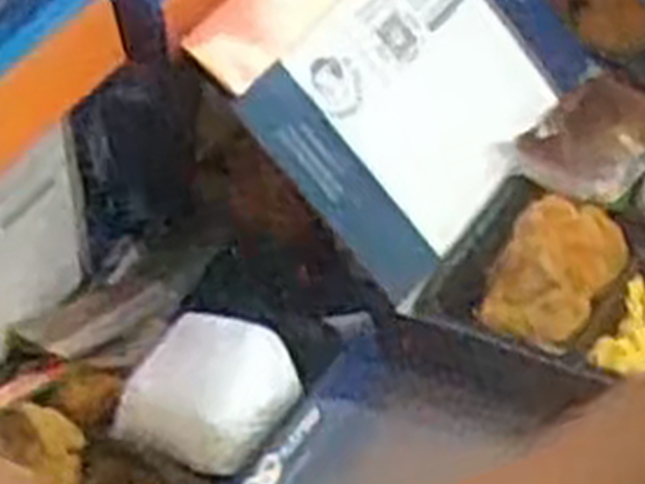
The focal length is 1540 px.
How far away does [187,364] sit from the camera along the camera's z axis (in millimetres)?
761

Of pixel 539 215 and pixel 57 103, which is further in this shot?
pixel 539 215

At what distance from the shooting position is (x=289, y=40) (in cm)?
76.8

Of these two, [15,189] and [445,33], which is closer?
[15,189]

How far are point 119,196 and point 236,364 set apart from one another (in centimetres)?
11.2

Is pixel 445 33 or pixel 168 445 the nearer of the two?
pixel 168 445

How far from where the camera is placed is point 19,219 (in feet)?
2.485

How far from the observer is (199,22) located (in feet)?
2.412

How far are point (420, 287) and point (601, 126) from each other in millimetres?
148

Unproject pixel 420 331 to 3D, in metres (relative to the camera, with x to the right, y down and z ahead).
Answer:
(0.049, 0.044, 0.765)

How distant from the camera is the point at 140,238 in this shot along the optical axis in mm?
837

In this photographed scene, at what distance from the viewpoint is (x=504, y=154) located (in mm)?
840

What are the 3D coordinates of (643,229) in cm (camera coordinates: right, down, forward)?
(16.6, -0.7, 78.7)

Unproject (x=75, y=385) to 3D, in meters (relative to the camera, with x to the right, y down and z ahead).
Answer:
(-0.119, 0.069, 0.764)

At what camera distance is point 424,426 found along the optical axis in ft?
2.421

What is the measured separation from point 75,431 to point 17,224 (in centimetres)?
10.3

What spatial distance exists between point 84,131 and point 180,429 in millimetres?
149

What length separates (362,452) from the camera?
73.2 cm

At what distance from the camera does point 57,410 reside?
759 mm

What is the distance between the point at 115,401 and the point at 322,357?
0.102 m

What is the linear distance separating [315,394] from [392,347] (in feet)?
0.147
